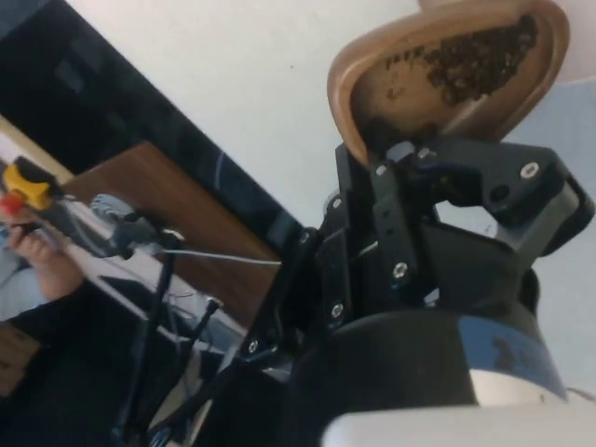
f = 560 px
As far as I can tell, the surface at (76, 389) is 257.7 cm from the camera.
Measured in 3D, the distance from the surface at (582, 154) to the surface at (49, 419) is 271.1 cm.
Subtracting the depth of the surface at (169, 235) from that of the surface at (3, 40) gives -18.8 cm.
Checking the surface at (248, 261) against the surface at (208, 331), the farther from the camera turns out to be the surface at (208, 331).
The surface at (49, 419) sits 257.8 cm from the camera.
